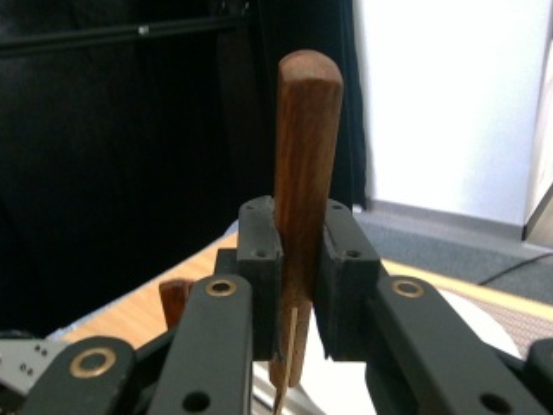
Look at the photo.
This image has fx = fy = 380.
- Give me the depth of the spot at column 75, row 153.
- 1.168 m.
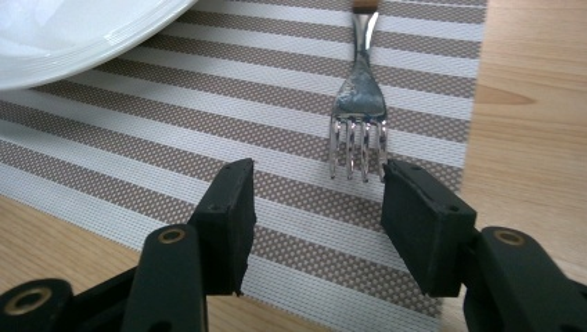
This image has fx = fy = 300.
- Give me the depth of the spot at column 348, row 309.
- 0.102 m.
